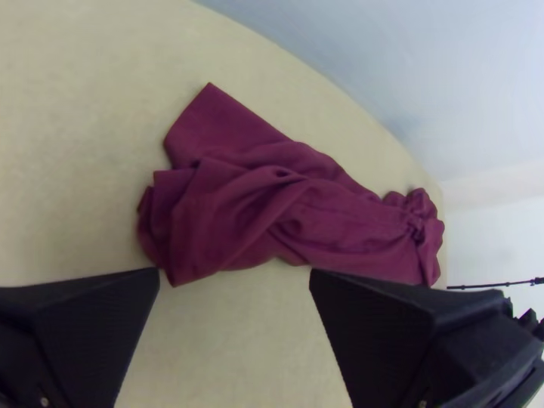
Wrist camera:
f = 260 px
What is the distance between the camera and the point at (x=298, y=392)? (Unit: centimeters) 22.1 centimeters
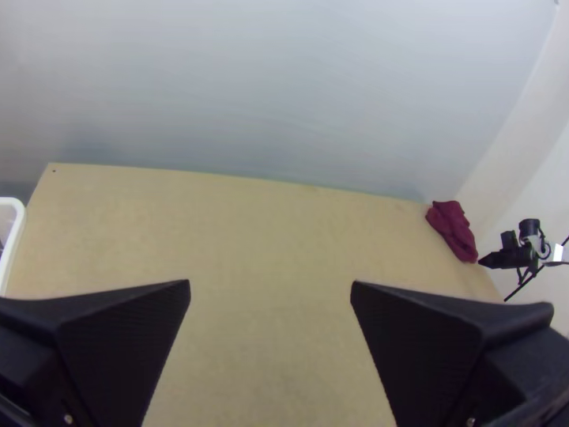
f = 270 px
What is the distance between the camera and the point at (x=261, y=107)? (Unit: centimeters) 61.2 centimeters
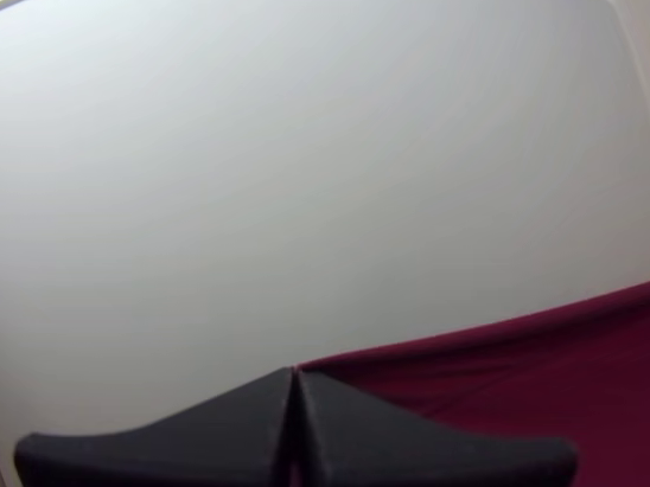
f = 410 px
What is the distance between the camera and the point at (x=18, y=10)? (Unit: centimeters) 63.1 centimeters
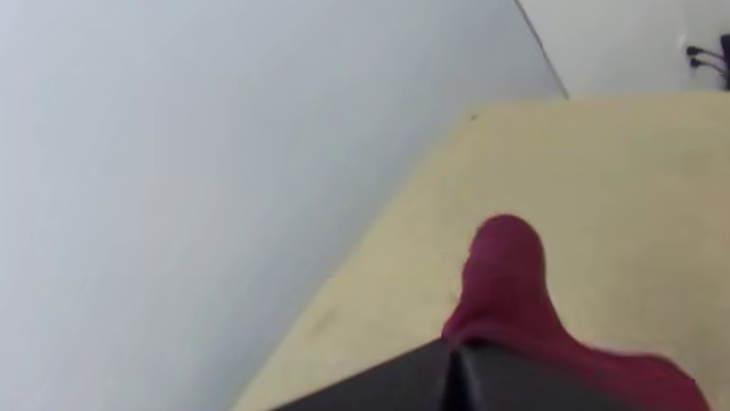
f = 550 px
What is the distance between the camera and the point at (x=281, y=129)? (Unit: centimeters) 63.6 centimeters
